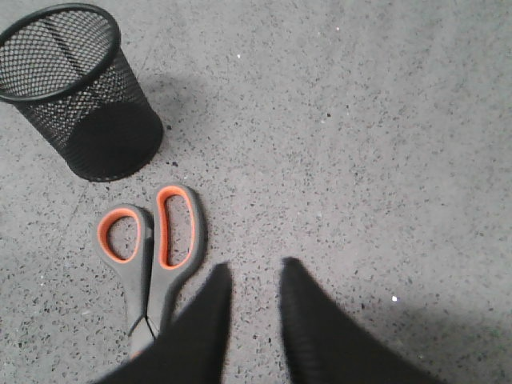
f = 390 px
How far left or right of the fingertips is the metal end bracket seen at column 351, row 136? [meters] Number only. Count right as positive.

Not in this picture.

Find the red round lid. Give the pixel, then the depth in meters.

No red round lid in this image.

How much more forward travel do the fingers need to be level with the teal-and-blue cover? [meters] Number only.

Teal-and-blue cover not visible.

